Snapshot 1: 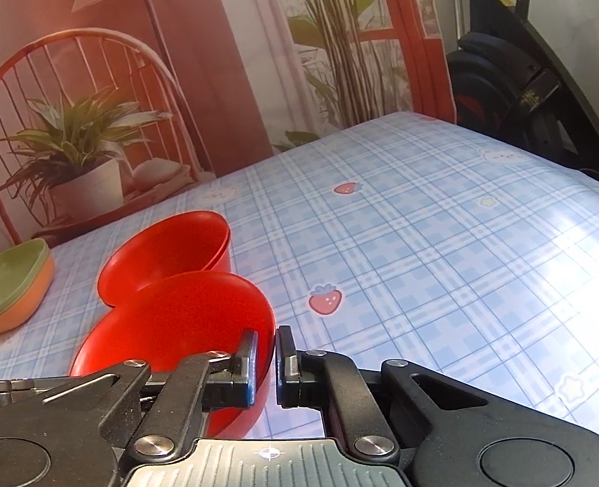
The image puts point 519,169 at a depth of 14 in.
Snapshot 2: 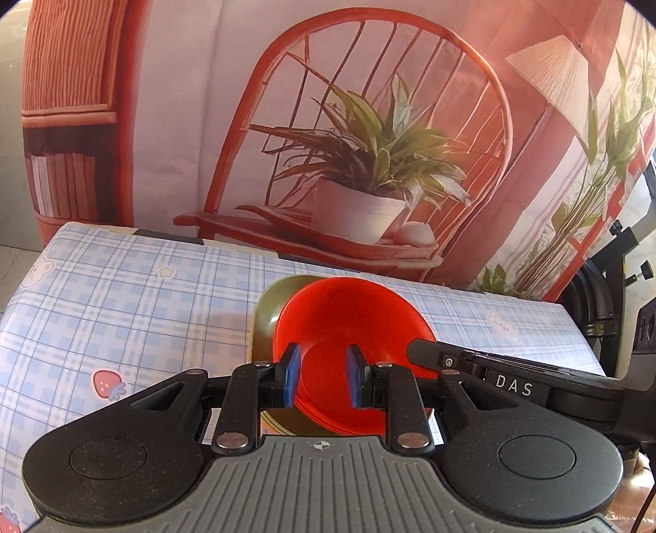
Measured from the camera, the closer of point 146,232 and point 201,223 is point 146,232.
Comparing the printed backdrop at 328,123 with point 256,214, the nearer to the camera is the printed backdrop at 328,123.
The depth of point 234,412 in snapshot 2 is 3 in.
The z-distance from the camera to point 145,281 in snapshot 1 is 12 in.
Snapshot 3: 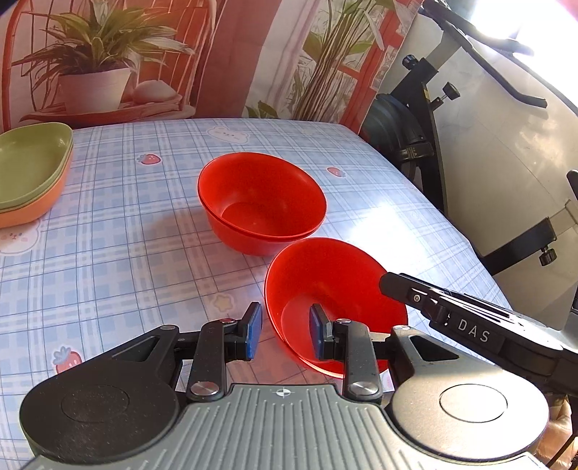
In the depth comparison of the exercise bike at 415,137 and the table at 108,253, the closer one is the table.
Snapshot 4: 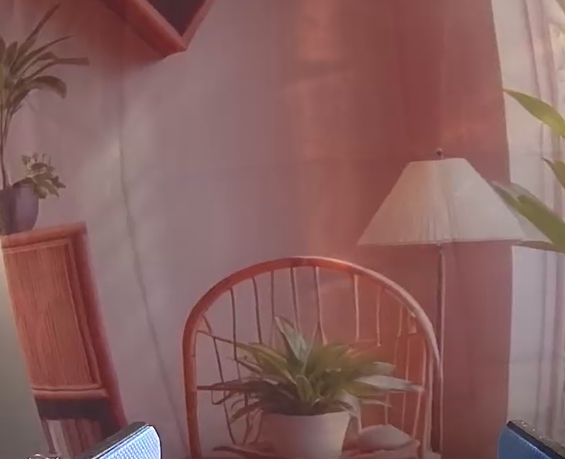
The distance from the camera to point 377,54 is 29 in.
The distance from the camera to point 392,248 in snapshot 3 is 12 in.
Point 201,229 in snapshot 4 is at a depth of 32 in.
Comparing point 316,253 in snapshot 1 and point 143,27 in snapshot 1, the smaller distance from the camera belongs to point 316,253 in snapshot 1.
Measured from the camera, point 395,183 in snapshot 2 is 15 in away.
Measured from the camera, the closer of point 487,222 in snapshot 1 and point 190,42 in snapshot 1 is point 487,222 in snapshot 1.
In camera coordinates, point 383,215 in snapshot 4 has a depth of 30 in.
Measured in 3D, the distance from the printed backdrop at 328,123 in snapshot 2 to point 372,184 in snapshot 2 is 4 in.
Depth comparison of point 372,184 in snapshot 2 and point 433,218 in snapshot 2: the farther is point 433,218 in snapshot 2.
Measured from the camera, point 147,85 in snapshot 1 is 21 in away.
